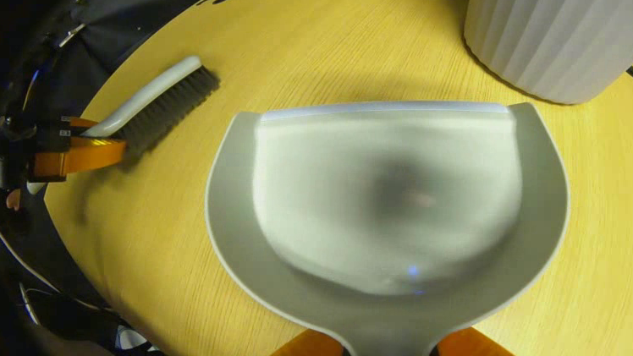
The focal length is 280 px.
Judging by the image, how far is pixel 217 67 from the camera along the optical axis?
0.30 metres

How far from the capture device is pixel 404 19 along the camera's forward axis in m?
0.27

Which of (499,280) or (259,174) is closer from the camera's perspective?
(499,280)

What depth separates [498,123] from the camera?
0.15 metres

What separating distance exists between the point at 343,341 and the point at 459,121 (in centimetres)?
16.4

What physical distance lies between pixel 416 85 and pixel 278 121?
13.2cm

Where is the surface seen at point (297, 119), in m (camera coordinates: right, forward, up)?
(-0.015, 0.188, 0.046)

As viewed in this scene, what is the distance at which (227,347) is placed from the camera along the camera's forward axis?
0.17 metres

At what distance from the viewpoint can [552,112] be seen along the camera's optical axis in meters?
0.18

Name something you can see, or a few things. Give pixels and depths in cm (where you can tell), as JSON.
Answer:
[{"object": "grey-white dustpan", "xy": [388, 195], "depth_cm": 16.6}, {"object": "broom", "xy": [156, 104]}, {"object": "white ribbed garbage bin", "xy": [566, 1]}]

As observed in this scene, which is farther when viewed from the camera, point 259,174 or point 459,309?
point 259,174

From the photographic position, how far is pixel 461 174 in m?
0.15

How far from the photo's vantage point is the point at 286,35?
301 mm

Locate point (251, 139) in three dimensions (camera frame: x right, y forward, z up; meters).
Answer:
(-0.049, 0.196, 0.032)

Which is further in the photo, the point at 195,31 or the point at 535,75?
the point at 195,31

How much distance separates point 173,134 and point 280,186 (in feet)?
0.58

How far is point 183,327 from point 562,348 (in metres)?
0.32

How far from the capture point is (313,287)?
150 millimetres
